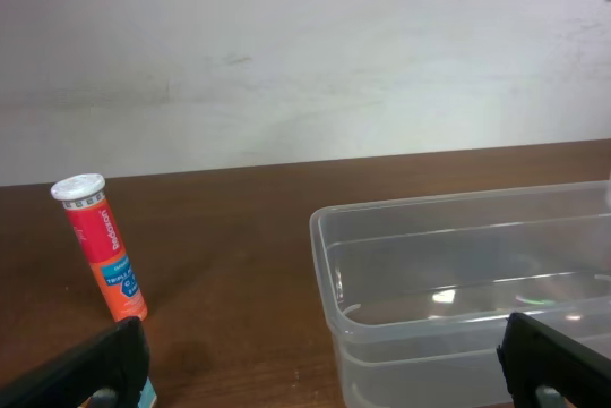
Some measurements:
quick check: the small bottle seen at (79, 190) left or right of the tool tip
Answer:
left
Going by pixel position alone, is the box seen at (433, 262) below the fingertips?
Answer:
no
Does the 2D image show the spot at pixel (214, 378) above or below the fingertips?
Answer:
below
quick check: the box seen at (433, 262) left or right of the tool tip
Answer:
right
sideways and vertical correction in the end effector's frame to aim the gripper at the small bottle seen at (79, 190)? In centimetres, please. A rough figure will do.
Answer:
left: 17 and down: 3
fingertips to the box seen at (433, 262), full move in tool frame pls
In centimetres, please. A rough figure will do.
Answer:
right: 10, down: 13 and forward: 22
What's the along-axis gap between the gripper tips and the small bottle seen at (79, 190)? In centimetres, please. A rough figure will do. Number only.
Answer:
16
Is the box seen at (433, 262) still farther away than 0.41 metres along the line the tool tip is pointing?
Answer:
no
